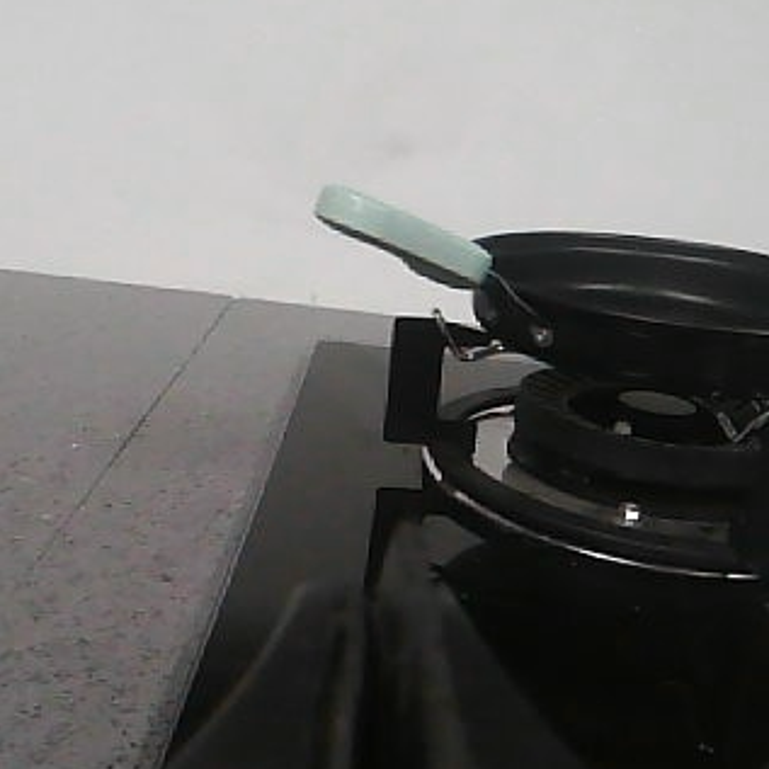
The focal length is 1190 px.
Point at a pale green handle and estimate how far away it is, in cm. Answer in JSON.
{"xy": [406, 234], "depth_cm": 36.1}
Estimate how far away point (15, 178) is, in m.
0.724
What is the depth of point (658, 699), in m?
0.324
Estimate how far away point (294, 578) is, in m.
0.368
